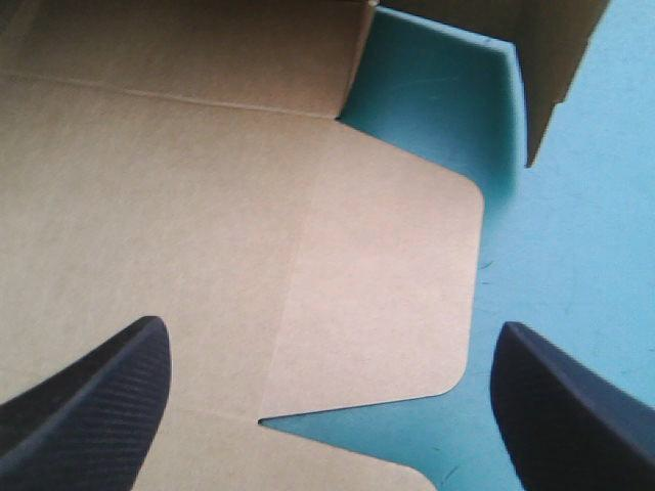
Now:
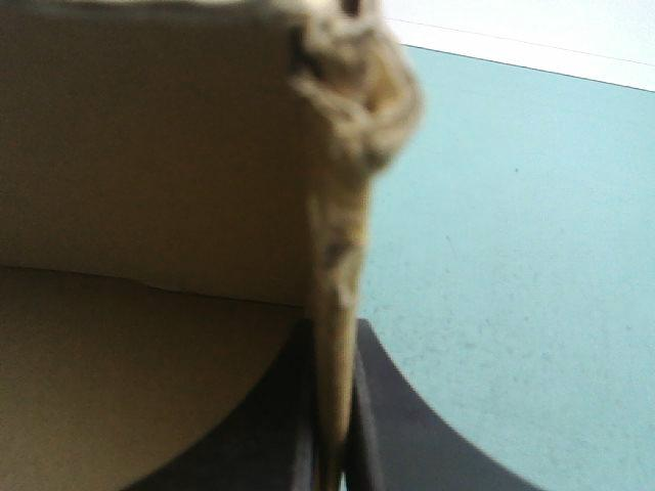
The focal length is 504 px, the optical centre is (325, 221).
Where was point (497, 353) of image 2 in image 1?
out of view
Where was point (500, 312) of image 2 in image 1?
out of view
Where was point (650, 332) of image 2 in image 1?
out of view
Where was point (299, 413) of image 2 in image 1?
on the gripper
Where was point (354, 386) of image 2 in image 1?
on the gripper
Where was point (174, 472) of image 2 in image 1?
on the gripper
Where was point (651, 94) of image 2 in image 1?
out of view
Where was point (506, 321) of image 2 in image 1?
out of view
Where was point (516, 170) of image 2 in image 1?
out of view
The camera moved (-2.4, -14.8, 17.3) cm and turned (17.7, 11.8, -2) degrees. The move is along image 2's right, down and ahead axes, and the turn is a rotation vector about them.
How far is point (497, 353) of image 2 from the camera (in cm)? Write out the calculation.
In image 1: out of view, so can't triangulate
Depth by eye ≈ 26.7 cm
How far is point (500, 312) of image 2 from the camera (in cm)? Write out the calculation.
In image 1: out of view, so can't triangulate
Depth by eye ≈ 28.4 cm
